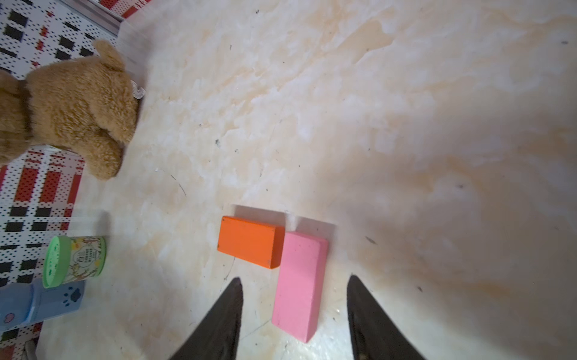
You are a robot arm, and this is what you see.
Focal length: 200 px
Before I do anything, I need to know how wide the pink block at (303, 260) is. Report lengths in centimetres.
Around 3.0 centimetres, I'd say.
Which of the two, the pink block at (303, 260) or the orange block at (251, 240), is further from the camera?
I think the orange block.
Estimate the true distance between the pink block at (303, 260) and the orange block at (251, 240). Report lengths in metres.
Looks like 0.047 metres.
